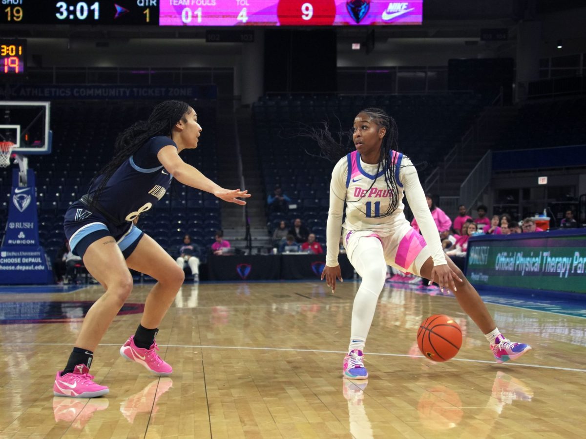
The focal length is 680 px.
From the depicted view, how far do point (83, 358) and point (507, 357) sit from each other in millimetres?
2831

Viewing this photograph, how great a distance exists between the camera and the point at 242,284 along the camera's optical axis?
52.3 ft

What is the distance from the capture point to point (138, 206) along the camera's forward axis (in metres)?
4.32

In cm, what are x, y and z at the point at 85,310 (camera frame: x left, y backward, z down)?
(289, -938, 127)

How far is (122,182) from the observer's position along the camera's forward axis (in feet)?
13.8

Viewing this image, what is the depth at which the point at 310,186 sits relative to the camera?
21.5 m

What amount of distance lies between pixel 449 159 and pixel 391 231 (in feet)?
66.0

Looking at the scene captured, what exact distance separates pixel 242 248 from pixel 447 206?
6971 mm

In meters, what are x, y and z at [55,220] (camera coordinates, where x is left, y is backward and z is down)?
(6.75, -19.19, 0.03)

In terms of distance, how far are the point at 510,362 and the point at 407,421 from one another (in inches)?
76.8

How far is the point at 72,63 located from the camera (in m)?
29.9

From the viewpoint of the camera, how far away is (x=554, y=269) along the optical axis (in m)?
10.8

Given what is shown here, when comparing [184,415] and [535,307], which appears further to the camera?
[535,307]

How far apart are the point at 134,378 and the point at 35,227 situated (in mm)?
12517

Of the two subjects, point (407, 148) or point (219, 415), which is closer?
point (219, 415)

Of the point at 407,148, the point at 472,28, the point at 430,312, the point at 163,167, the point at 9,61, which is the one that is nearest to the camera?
the point at 163,167

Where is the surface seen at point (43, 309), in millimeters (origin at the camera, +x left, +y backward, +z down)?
(3590, -9703, 1295)

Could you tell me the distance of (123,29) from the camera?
24.4 meters

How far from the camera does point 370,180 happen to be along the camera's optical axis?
182 inches

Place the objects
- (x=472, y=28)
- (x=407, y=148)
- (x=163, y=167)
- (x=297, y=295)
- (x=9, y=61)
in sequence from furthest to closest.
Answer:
(x=472, y=28), (x=407, y=148), (x=9, y=61), (x=297, y=295), (x=163, y=167)

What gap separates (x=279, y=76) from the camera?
26703 mm

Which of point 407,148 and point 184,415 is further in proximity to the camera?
point 407,148

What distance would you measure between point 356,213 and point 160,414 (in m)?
2.01
